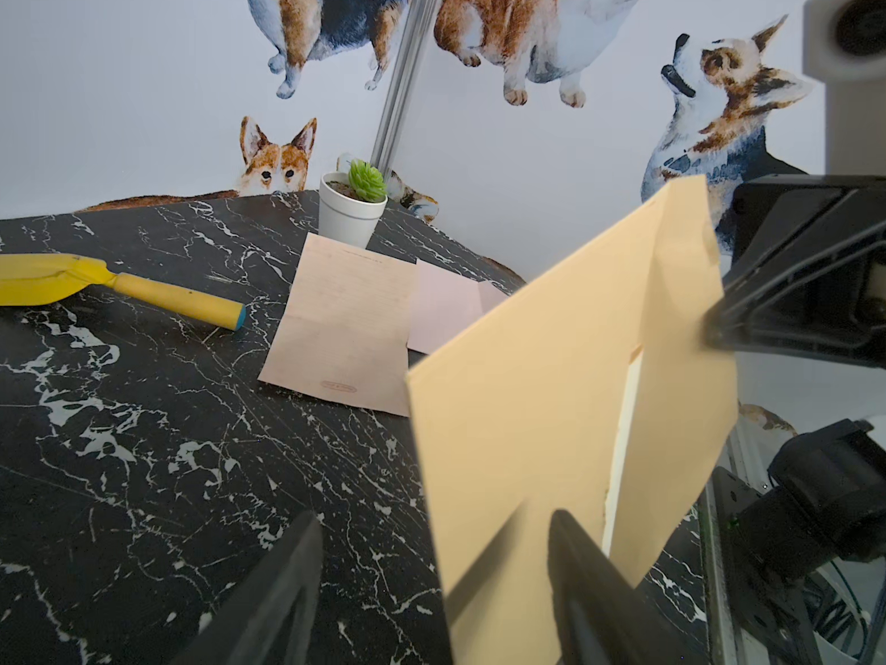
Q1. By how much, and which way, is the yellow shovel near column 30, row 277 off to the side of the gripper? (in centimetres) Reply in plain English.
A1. It comes to 31.4 centimeters to the left.

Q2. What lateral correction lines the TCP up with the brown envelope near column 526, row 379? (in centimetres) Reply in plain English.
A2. About 2.0 centimeters to the right, I think.

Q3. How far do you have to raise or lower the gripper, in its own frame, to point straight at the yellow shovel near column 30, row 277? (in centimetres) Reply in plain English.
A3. You'd move 2.0 centimeters down.

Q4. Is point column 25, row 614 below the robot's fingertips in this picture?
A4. Yes.

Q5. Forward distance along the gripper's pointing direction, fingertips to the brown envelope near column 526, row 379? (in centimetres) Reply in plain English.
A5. 0.8 centimeters more.

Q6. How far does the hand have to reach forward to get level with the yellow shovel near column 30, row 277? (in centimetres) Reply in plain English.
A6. 21.3 centimeters more.

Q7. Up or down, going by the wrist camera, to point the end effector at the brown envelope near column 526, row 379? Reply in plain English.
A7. Up in the wrist-cam view.

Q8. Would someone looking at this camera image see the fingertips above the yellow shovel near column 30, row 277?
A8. No.

